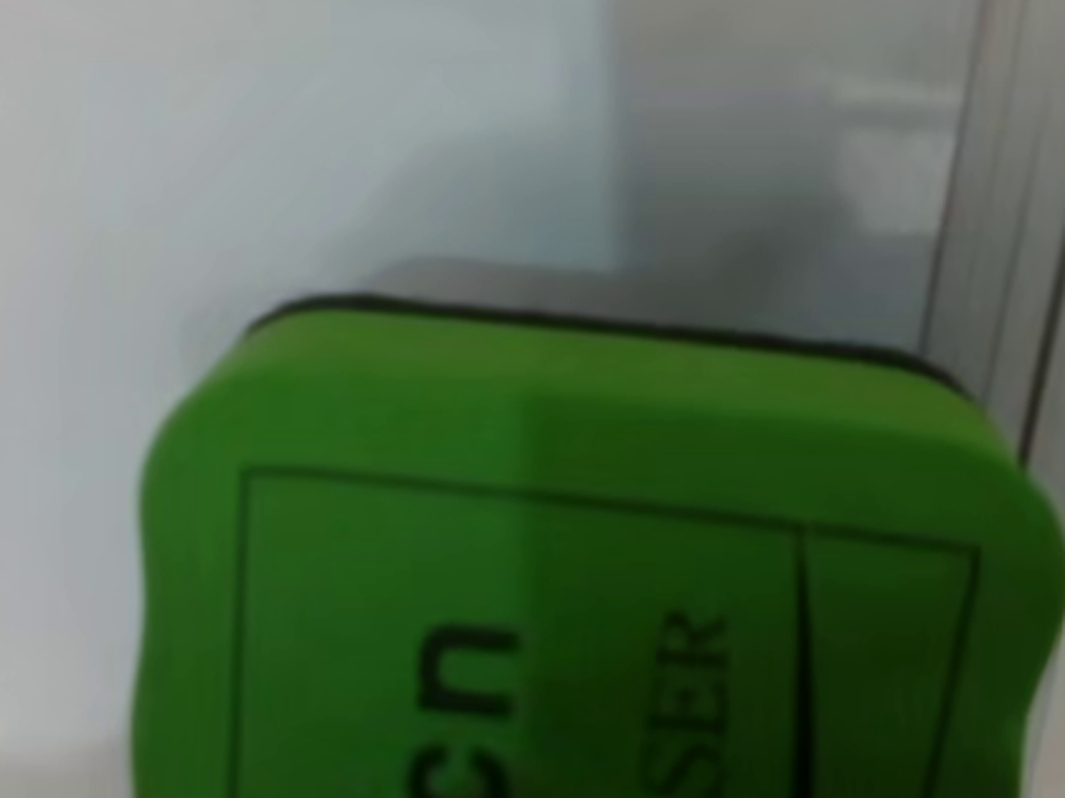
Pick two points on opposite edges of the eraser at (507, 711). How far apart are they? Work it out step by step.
True span ≈ 5.5 cm
Edges: (133, 711), (1028, 711)
Span in the image = 1028 − 133 = 895 px
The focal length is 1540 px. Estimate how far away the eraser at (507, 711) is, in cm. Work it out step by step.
Depth = focal length × true span ÷ span in the image = 1540 × 5.5 ÷ 895 = 9.5 cm
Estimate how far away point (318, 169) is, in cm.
13.7
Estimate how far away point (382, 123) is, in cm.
13.5
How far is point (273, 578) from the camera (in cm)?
9.4
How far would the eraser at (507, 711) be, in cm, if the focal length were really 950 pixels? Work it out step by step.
Depth = focal length × true span ÷ span in the image = 950 × 5.5 ÷ 895 = 5.8 cm
